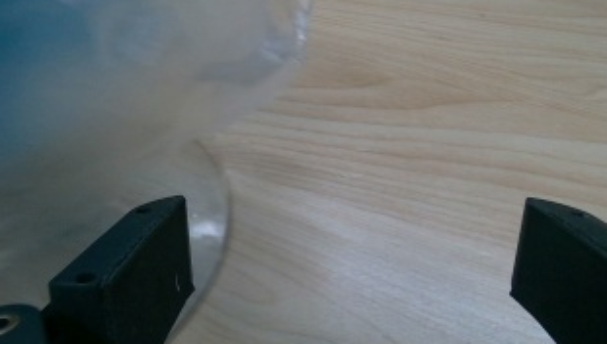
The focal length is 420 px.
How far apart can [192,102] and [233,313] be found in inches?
4.56

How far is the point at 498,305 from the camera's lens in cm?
14.2

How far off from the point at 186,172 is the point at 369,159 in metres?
0.082

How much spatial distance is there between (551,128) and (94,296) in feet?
0.648

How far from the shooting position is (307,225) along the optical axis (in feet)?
0.553

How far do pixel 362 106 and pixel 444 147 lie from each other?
0.045 metres

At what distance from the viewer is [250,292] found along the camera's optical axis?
0.153 m

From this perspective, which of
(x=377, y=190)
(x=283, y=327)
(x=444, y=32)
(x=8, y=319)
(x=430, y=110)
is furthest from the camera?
(x=444, y=32)

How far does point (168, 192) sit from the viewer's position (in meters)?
0.184

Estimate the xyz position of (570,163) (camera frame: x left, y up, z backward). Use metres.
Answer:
(-0.114, 0.004, -0.178)

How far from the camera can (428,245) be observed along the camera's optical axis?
0.521 feet

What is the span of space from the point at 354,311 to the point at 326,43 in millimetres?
156

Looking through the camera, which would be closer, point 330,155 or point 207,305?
point 207,305

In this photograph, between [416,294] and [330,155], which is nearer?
[416,294]

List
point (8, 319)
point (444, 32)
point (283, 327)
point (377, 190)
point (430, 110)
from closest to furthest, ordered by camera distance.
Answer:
point (8, 319) → point (283, 327) → point (377, 190) → point (430, 110) → point (444, 32)

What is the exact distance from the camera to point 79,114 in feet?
0.702

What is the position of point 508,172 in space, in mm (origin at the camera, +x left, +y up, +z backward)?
(-87, 0, -178)

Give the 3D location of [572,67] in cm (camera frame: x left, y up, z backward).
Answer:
(-13.9, 5.4, -21.7)

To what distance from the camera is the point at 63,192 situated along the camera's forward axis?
0.188 m

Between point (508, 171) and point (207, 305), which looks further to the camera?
point (508, 171)

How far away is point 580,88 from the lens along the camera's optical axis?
0.676ft

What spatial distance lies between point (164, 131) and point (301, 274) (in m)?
0.102

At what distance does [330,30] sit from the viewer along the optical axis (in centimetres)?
25.2
